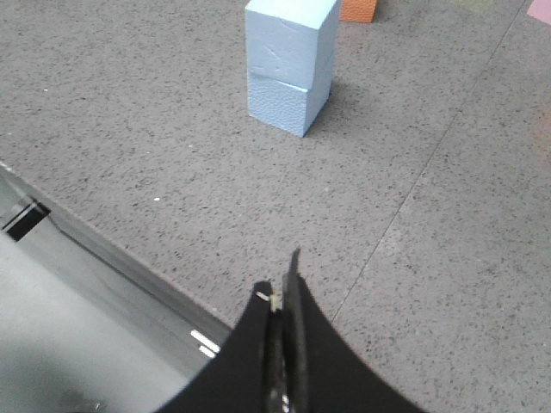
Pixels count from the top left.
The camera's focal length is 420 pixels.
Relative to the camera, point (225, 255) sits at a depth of 0.34 meters.
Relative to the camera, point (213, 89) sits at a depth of 0.44 meters.
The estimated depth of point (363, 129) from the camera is 0.41 meters.
